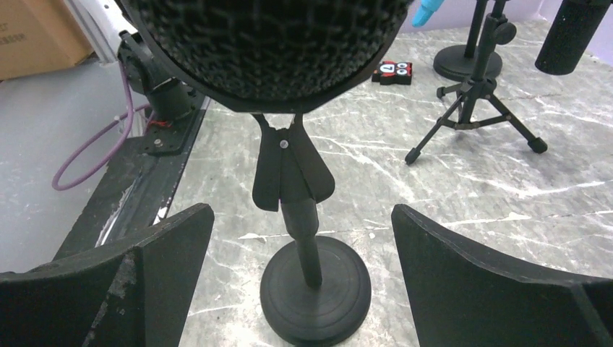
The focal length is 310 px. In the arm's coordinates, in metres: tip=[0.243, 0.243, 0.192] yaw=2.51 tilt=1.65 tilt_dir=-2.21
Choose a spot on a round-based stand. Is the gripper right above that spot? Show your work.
Round-based stand: at (314, 316)
Where the gripper would land: (323, 334)
Error right in the image ≈ -0.009 m
Error up in the image ≈ 0.016 m
Image right, in the arm's axes = (cos(yaw), sin(yaw)) = (cos(2.51), sin(2.51)) = (-0.807, 0.590)
Image up, in the arm's axes = (-sin(yaw), cos(yaw)) = (-0.590, -0.807)
Move = error right * image right + error up * image up = -0.009 * (-0.807, 0.590) + 0.016 * (-0.590, -0.807) = (-0.002, -0.018) m
Goal = tip + move = (0.243, 0.243) + (-0.002, -0.018) = (0.241, 0.225) m
Length of the move = sqrt((-0.002)^2 + (-0.018)^2) = 0.018 m
Lined up (within 0.02 m)? 0.018 < 0.02, so yes
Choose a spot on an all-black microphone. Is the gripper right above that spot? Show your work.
All-black microphone: at (580, 16)
Where the gripper would land: (323, 334)
Error right in the image ≈ 0.271 m
Error up in the image ≈ 0.236 m
Image right, in the arm's axes = (cos(yaw), sin(yaw)) = (cos(2.51), sin(2.51)) = (-0.807, 0.590)
Image up, in the arm's axes = (-sin(yaw), cos(yaw)) = (-0.590, -0.807)
Move = error right * image right + error up * image up = 0.271 * (-0.807, 0.590) + 0.236 * (-0.590, -0.807) = (-0.358, -0.031) m
Goal = tip + move = (0.243, 0.243) + (-0.358, -0.031) = (-0.115, 0.212) m
Length of the move = sqrt((-0.358)^2 + (-0.031)^2) = 0.359 m
Lined up (within 0.02 m)? 0.359 >= 0.02, so no
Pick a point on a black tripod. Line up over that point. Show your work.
Black tripod: at (478, 87)
Where the gripper would land: (323, 334)
Error right in the image ≈ 0.203 m
Error up in the image ≈ 0.255 m
Image right, in the arm's axes = (cos(yaw), sin(yaw)) = (cos(2.51), sin(2.51)) = (-0.807, 0.590)
Image up, in the arm's axes = (-sin(yaw), cos(yaw)) = (-0.590, -0.807)
Move = error right * image right + error up * image up = 0.203 * (-0.807, 0.590) + 0.255 * (-0.590, -0.807) = (-0.314, -0.086) m
Goal = tip + move = (0.243, 0.243) + (-0.314, -0.086) = (-0.071, 0.157) m
Length of the move = sqrt((-0.314)^2 + (-0.086)^2) = 0.326 m
Already lined up (within 0.02 m)? 0.326 >= 0.02, so no
